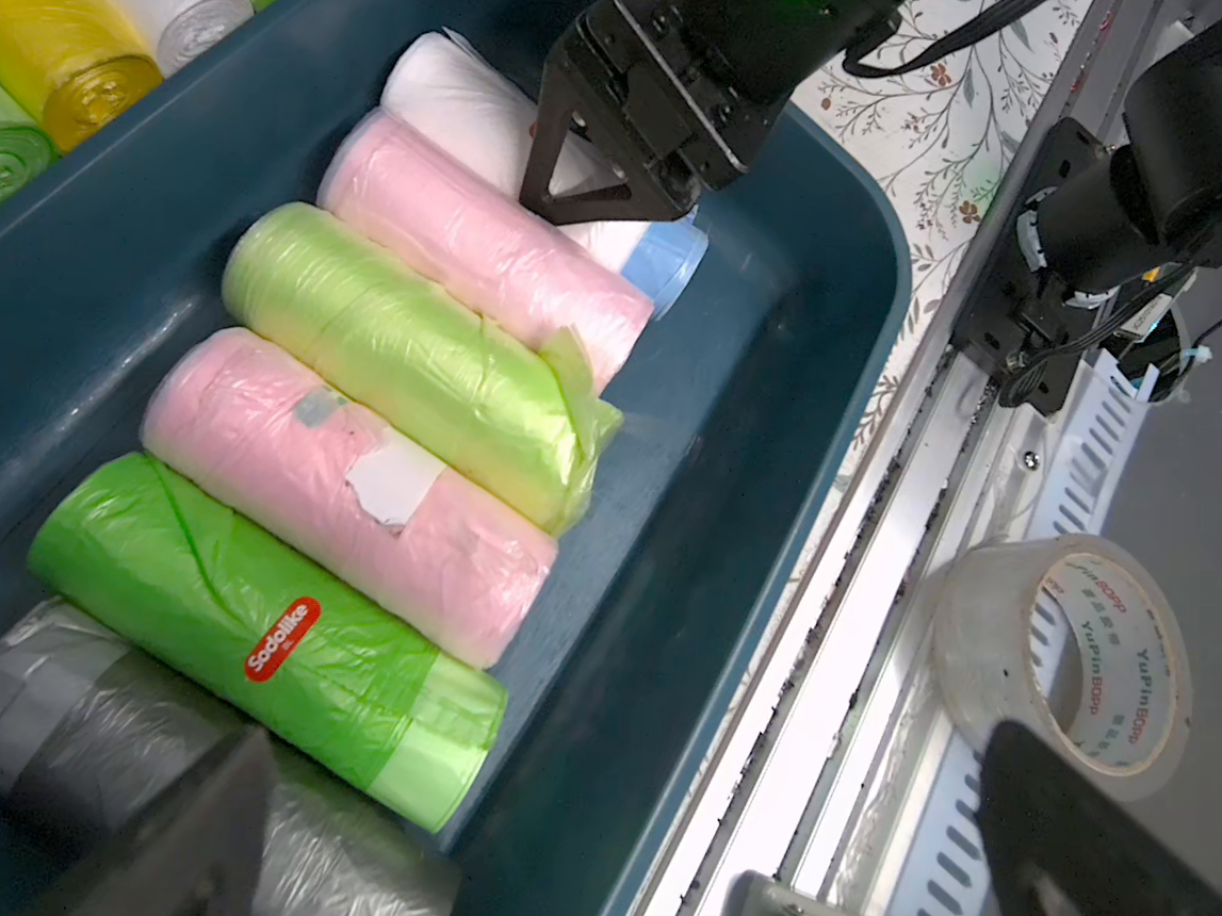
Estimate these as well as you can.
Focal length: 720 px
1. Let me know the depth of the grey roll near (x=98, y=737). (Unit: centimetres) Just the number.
19.5
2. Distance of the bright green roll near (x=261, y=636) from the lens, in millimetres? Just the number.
211
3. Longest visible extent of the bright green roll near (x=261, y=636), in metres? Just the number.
0.142
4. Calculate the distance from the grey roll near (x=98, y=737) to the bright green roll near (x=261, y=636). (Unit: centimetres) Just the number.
4.5
